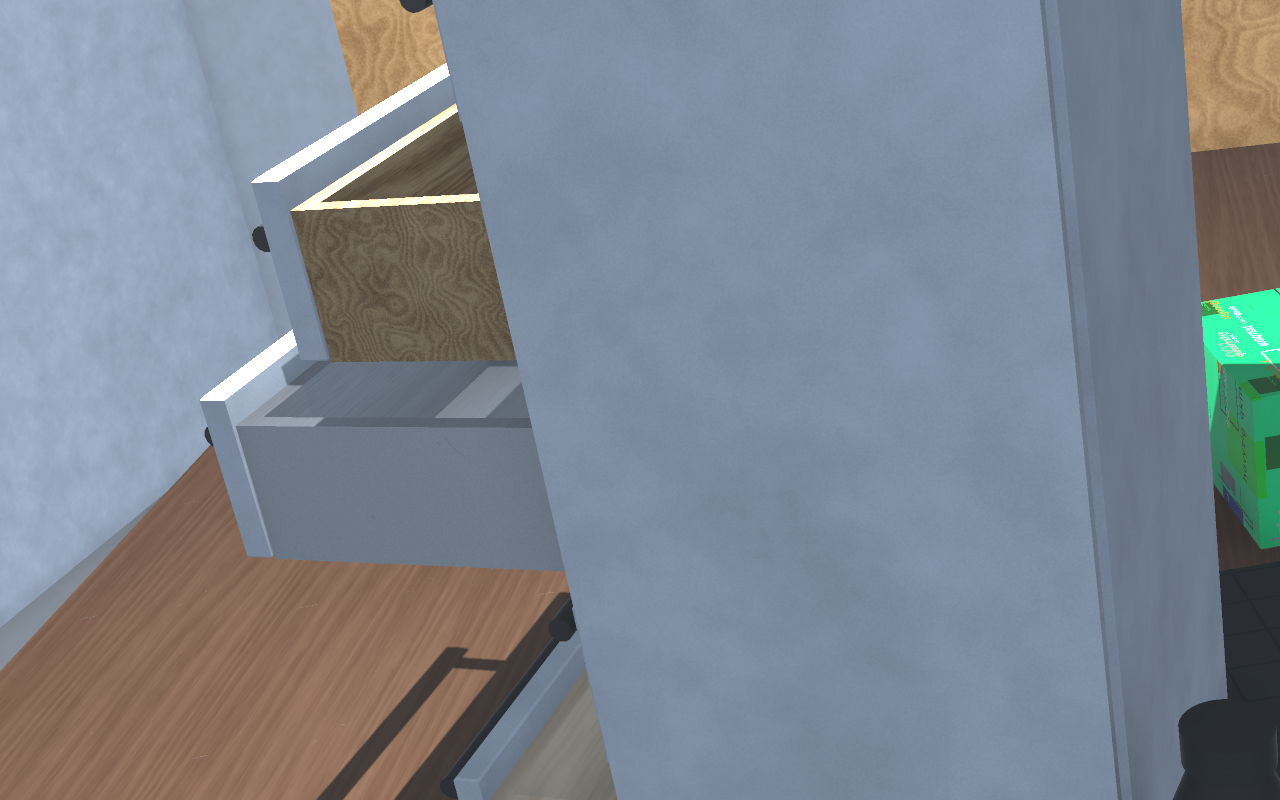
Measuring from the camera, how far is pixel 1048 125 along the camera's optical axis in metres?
0.522

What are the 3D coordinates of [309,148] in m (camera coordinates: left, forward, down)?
(0.125, 0.691, -0.095)

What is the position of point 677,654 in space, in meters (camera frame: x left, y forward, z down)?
(-0.014, 0.660, 0.092)

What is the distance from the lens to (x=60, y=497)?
345.4 cm

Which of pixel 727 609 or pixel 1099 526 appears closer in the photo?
pixel 1099 526

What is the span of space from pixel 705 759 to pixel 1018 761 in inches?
4.66

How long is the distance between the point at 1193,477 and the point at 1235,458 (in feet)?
0.837

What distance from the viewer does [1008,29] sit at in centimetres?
51.4

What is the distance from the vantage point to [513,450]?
674 millimetres

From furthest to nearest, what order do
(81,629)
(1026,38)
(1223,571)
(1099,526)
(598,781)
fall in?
(81,629)
(1223,571)
(598,781)
(1099,526)
(1026,38)

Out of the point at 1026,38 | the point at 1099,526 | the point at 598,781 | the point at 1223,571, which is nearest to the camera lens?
the point at 1026,38

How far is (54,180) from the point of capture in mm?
3443

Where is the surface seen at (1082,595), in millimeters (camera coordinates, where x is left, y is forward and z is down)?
(-142, 585, 63)

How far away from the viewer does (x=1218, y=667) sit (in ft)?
2.689

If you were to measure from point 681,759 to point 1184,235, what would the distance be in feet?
0.943

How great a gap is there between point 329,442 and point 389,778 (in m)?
0.280

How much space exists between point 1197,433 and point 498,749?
1.055 ft

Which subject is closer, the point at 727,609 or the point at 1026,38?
the point at 1026,38

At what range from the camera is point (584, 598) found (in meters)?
0.665

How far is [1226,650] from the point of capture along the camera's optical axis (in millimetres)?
889

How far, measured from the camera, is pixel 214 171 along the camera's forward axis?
388.5 centimetres

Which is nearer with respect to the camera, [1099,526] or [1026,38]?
[1026,38]

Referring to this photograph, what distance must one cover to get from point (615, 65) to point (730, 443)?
132mm
